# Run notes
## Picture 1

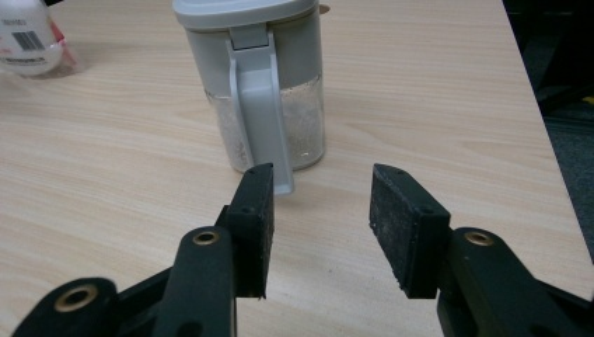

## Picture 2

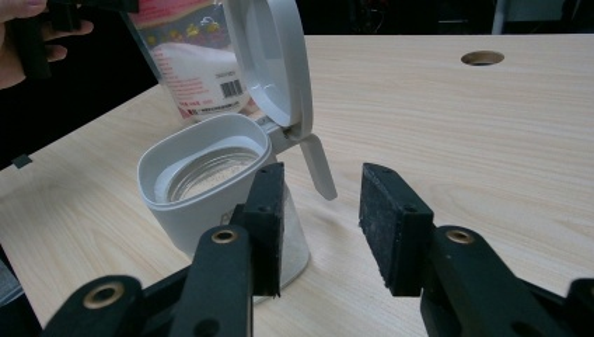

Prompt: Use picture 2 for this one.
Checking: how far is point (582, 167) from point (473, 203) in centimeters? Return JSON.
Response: {"answer_cm": 9.0}

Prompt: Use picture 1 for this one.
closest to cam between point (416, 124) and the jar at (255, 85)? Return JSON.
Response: {"answer": "jar at (255, 85)"}

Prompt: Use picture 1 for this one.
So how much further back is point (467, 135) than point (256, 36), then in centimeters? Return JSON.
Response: {"answer_cm": 8.2}

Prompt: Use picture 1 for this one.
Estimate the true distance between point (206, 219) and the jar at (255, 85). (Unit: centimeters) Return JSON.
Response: {"answer_cm": 9.5}

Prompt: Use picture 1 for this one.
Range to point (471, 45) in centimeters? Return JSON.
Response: {"answer_cm": 32.2}

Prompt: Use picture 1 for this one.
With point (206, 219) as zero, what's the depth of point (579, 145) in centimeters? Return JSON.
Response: {"answer_cm": 83.7}

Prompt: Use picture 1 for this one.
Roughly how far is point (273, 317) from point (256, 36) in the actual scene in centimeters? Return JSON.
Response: {"answer_cm": 13.6}

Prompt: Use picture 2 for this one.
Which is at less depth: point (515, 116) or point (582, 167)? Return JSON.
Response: {"answer": "point (582, 167)"}

